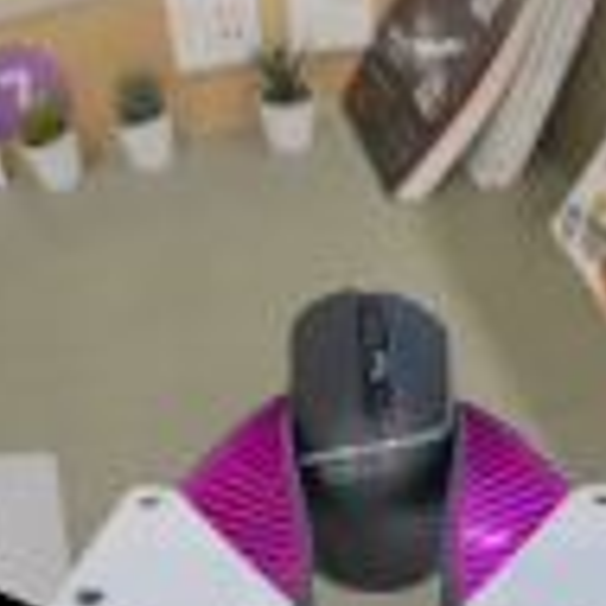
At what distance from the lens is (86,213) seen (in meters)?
0.510

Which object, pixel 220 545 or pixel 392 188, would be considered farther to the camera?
pixel 392 188

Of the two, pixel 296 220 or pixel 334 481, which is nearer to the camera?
pixel 334 481

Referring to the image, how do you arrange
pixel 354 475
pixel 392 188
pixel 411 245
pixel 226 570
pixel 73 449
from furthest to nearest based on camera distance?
1. pixel 392 188
2. pixel 411 245
3. pixel 73 449
4. pixel 354 475
5. pixel 226 570

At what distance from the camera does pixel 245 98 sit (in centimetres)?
56.2

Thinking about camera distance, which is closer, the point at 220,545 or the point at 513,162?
the point at 220,545

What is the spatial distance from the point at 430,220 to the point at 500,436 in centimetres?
37.3

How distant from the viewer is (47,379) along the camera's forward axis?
40.0 centimetres

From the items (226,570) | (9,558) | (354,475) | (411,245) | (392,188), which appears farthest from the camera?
(392,188)

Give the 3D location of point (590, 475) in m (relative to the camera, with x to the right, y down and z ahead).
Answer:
(0.185, 0.125, 0.328)

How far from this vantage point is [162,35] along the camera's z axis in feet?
1.601

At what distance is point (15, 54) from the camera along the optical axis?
1.521 feet

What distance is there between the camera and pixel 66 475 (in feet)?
1.160

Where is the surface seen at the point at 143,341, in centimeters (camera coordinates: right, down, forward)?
(-12.3, 3.3, 42.0)

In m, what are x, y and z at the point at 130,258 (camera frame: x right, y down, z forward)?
(-0.151, -0.034, 0.474)

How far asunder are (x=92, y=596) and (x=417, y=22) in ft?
1.688

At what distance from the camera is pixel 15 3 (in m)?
0.425

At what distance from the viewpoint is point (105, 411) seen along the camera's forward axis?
38.5 centimetres

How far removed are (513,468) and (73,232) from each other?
47.2 cm

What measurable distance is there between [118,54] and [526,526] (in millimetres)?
537

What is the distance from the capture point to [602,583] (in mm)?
74

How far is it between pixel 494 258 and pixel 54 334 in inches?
14.57

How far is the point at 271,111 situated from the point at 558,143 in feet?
0.938
